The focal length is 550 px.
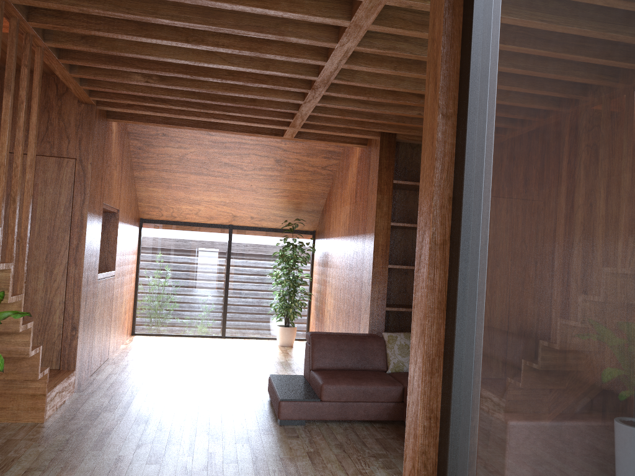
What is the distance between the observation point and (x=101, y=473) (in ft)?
9.36

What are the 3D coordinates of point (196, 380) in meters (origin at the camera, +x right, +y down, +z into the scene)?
(-1.19, 1.27, 5.01)

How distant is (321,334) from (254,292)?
10.7 feet

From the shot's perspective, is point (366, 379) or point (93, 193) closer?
point (366, 379)

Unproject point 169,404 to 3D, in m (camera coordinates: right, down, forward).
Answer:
(-1.19, 1.24, 4.18)

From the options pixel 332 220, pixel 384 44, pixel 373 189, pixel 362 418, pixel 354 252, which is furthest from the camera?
pixel 332 220

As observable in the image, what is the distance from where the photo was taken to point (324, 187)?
6.95 m

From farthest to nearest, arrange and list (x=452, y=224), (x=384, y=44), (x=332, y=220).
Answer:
(x=332, y=220) > (x=384, y=44) > (x=452, y=224)

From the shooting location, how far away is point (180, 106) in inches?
170

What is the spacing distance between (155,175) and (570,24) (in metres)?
6.11

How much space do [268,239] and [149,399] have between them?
12.0ft

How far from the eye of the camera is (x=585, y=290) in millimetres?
942

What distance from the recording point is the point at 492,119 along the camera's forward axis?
1.31 meters

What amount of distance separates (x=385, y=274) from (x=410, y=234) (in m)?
0.68

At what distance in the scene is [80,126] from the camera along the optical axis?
14.4 ft

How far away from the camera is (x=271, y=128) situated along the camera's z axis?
16.9 feet

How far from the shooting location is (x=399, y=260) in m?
5.34

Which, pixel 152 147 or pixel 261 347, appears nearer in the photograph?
pixel 152 147

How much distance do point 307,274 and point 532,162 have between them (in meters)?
6.29

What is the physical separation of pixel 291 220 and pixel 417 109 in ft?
12.2

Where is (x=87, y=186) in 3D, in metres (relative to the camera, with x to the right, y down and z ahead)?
(-1.90, -0.43, 4.39)

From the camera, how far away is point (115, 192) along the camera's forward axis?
545 cm
